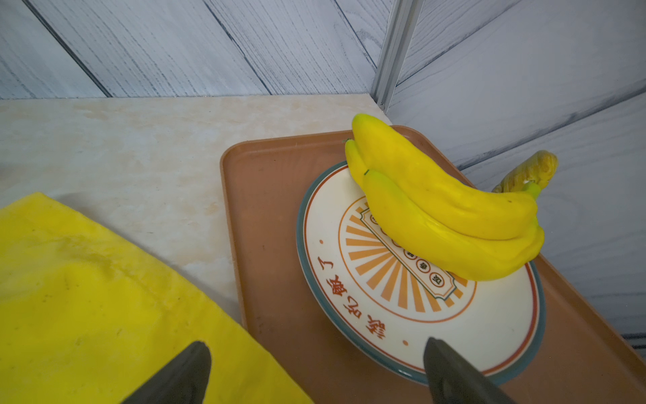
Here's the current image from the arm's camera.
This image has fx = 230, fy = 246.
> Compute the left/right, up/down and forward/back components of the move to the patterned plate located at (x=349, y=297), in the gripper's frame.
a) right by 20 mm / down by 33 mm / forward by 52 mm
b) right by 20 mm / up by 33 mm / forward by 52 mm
a)
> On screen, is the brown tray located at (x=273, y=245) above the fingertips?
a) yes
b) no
a)
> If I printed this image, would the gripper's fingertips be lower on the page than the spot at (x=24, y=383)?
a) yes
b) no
b)
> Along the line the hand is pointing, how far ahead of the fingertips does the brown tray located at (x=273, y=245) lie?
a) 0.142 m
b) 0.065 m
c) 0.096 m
c)
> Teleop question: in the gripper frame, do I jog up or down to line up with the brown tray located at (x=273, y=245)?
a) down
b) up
a)
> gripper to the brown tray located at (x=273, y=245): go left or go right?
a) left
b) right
a)
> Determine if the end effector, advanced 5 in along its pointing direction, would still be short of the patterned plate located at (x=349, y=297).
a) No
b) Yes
a)
